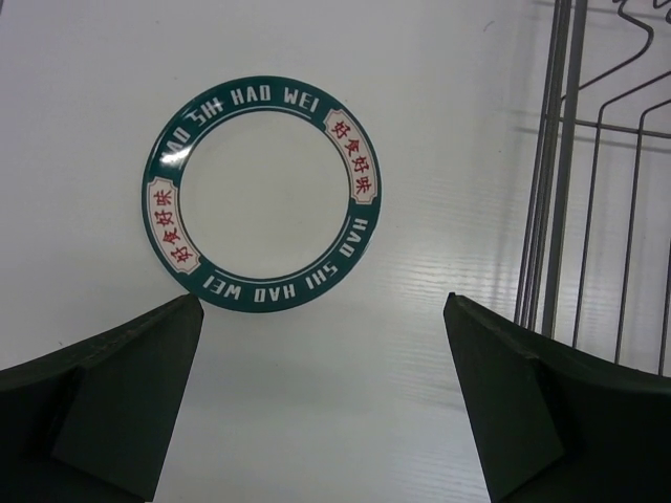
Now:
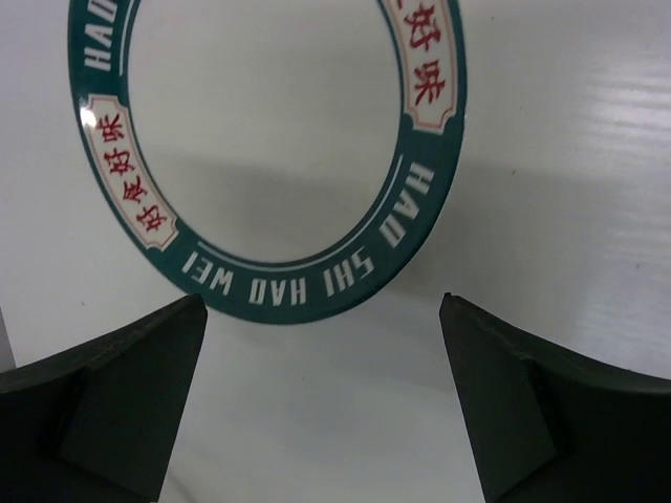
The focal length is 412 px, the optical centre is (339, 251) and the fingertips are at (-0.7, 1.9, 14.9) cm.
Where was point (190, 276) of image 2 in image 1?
[209, 289]
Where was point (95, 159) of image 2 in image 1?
[149, 214]
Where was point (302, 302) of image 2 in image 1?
[292, 296]
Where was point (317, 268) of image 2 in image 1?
[301, 277]
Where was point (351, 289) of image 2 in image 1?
[325, 283]
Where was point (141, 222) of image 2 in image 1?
[173, 256]
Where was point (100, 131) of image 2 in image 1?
[155, 198]
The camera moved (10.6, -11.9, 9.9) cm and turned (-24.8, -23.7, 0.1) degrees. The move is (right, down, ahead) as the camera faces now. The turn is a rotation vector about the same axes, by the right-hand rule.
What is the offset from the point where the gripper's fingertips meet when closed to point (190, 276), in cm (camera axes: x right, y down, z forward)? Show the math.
Same point in image 1: (209, 289)
Lens distortion: small
Corrected for the turn = (209, 289) rotated by (24.8, 23.7, -0.1) degrees = (384, 104)
Shift in x = 384 - 190 = 194 px
Pixels from centre = 384 - 339 = 45 px
Depth = (focal length · move right - pixels from centre · move ahead) / shift = (412 · 10.6 - 45 · 9.9) / 194 = (4367.2 - 445.5) / 194 = 3921.7 / 194 = 20.2 cm
Right of the camera = (x - centre x) · depth / focal length = (190 - 339) · 20.2 / 412 = -7.3 cm
Down from the camera = (y - centre y) · depth / focal length = (276 - 251) · 20.2 / 412 = 1.2 cm
From the fingertips = (right, down, depth) - fingertips = (-7.3, 1.2, 20.2) - (-0.7, 1.9, 14.9) = (-6.6, -0.7, 5.3) cm
Between the fingers? no
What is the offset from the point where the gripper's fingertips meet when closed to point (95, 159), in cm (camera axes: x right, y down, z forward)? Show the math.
Same point in image 1: (149, 214)
Lens distortion: small
Corrected for the turn = (149, 214) rotated by (24.8, 23.7, -0.1) degrees = (321, 26)
Shift in x = 321 - 95 = 226 px
Pixels from centre = 321 - 339 = -18 px
Depth = (focal length · move right - pixels from centre · move ahead) / shift = (412 · 10.6 - (-18) · 9.9) / 226 = (4367.2 - (-178.2)) / 226 = 4545.4 / 226 = 20.1 cm
Right of the camera = (x - centre x) · depth / focal length = (95 - 339) · 20.1 / 412 = -11.9 cm
Down from the camera = (y - centre y) · depth / focal length = (159 - 251) · 20.1 / 412 = -4.5 cm
From the fingertips = (right, down, depth) - fingertips = (-11.9, -4.5, 20.1) - (-0.7, 1.9, 14.9) = (-11.2, -6.4, 5.2) cm
Between the fingers? no
